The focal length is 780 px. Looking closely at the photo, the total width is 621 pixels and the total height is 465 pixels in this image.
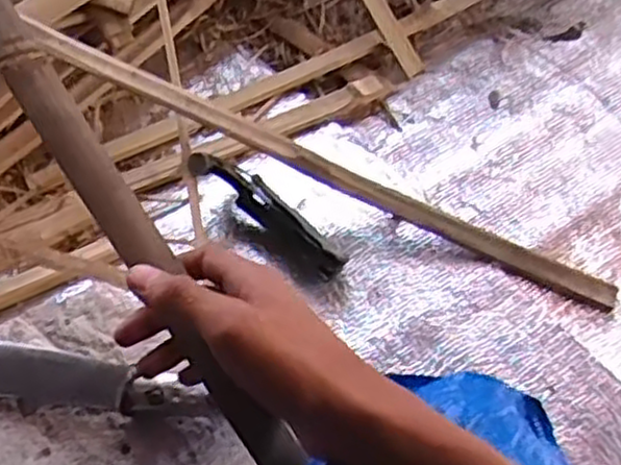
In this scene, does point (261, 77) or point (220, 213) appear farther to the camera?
point (261, 77)

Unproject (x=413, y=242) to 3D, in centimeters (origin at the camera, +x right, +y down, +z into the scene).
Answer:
(8.6, 0.9, 68.8)

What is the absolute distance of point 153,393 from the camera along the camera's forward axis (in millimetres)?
472

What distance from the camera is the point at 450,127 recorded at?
0.777m

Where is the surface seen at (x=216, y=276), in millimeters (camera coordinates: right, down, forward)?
(-51, 24, 416)

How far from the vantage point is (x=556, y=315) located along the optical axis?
2.173 feet

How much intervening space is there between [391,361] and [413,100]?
11.51 inches

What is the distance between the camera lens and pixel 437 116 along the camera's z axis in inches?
30.97

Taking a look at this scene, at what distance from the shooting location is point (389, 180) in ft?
2.391

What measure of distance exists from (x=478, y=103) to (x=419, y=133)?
0.070m

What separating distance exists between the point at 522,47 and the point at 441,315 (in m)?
0.338

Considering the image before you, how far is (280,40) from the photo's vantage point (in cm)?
85.7

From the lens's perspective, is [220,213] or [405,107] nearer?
[220,213]

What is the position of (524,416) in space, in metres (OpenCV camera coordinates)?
(0.119, 0.104, 0.453)

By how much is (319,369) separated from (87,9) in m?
0.514

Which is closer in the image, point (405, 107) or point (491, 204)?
point (491, 204)

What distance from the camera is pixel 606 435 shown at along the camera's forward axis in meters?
0.589

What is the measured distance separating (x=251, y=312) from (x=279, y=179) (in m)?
0.394

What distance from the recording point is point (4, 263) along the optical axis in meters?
0.639

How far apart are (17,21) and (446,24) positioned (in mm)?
579

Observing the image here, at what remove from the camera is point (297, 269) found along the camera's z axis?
0.666 meters
